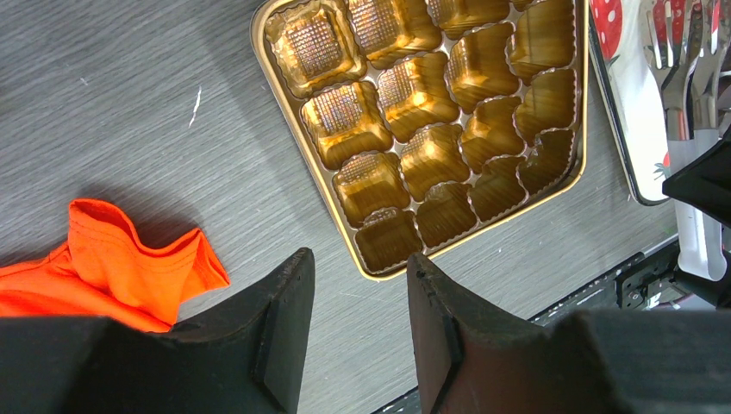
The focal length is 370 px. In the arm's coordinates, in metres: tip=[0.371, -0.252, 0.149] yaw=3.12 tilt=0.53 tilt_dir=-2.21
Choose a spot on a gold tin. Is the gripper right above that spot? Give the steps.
Gold tin: at (430, 88)
Where the gripper would land: (318, 186)
Gap right in the picture ≈ 0.082 m
Gap up in the picture ≈ 0.047 m
Picture right, in the arm's axes = (cos(yaw), sin(yaw)) = (cos(3.12), sin(3.12)) = (-1.000, 0.022)
Picture up, in the arm's axes = (-sin(yaw), cos(yaw)) = (-0.022, -1.000)
Move = gap right · picture right + gap up · picture up = 0.082 · (-1.000, 0.022) + 0.047 · (-0.022, -1.000) = (-0.083, -0.045) m
Target = tip + move = (0.371, -0.252) + (-0.083, -0.045) = (0.288, -0.297) m
Length of the move = √((-0.083)² + (-0.045)²) = 0.094 m
Lined up (within 0.02 m)? 0.094 ≥ 0.02, so no
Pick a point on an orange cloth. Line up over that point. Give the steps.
Orange cloth: at (108, 276)
Where the gripper would land: (318, 186)
Gap right in the picture ≈ -0.131 m
Gap up in the picture ≈ -0.060 m
Picture right, in the arm's axes = (cos(yaw), sin(yaw)) = (cos(3.12), sin(3.12)) = (-1.000, 0.022)
Picture up, in the arm's axes = (-sin(yaw), cos(yaw)) = (-0.022, -1.000)
Move = gap right · picture right + gap up · picture up = -0.131 · (-1.000, 0.022) + (-0.060) · (-0.022, -1.000) = (0.132, 0.057) m
Target = tip + move = (0.371, -0.252) + (0.132, 0.057) = (0.503, -0.195) m
Length of the move = √(0.132² + 0.057²) = 0.144 m
Lined up before the move (within 0.02 m)? 0.144 ≥ 0.02, so no
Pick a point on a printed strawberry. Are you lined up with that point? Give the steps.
Printed strawberry: at (605, 30)
Where the gripper would land: (318, 186)
Gap right in the picture ≈ 0.238 m
Gap up in the picture ≈ 0.082 m
Picture right, in the arm's axes = (cos(yaw), sin(yaw)) = (cos(3.12), sin(3.12)) = (-1.000, 0.022)
Picture up, in the arm's axes = (-sin(yaw), cos(yaw)) = (-0.022, -1.000)
Move = gap right · picture right + gap up · picture up = 0.238 · (-1.000, 0.022) + 0.082 · (-0.022, -1.000) = (-0.240, -0.077) m
Target = tip + move = (0.371, -0.252) + (-0.240, -0.077) = (0.131, -0.329) m
Length of the move = √((-0.240)² + (-0.077)²) = 0.252 m
Lined up (within 0.02 m)? 0.252 ≥ 0.02, so no
